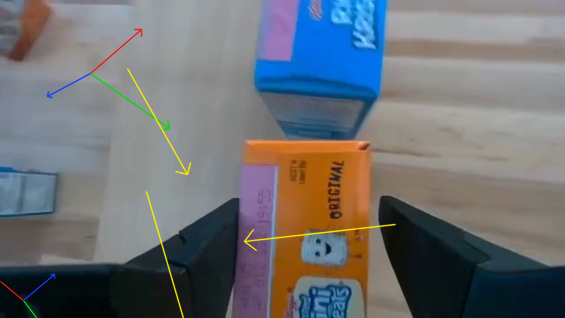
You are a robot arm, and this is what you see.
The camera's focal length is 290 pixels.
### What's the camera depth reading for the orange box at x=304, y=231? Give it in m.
0.086 m.

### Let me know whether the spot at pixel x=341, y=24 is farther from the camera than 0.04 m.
Yes.

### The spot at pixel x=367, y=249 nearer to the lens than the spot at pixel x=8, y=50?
Yes.

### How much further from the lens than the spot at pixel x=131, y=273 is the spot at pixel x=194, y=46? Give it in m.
0.200 m.

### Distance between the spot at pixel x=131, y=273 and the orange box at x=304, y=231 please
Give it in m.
0.053 m.

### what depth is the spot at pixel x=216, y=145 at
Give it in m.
0.229 m.

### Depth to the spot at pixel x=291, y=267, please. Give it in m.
0.086 m.

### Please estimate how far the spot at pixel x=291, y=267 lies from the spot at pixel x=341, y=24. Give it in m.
0.081 m.

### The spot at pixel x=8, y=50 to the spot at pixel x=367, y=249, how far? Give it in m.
0.412 m.

